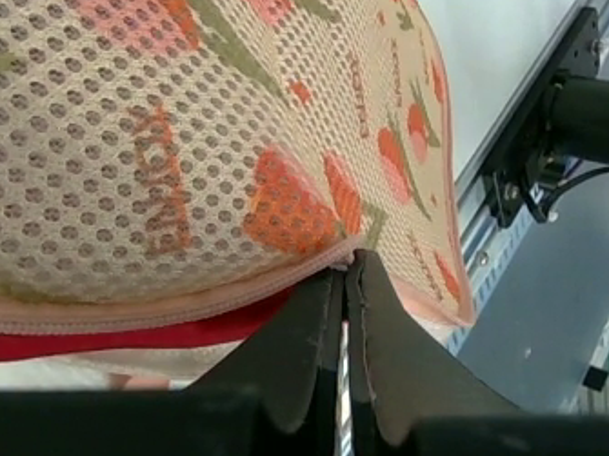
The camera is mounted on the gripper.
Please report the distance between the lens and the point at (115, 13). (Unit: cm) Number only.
11.0
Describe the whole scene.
A beige mesh fabric item with a tulip print and pink trim fills much of the view, with something red showing beneath its edge. Dark gripper fingers hold the trim near the middle. On the right are a white surface, a metal rail and some black hardware with a cable.
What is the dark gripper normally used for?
Grasping and holding objects
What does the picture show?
A dark robot gripper is pinching the edge of a beige mesh fabric item printed with orange and pink tulips.
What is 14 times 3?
14 times 3 is 42.
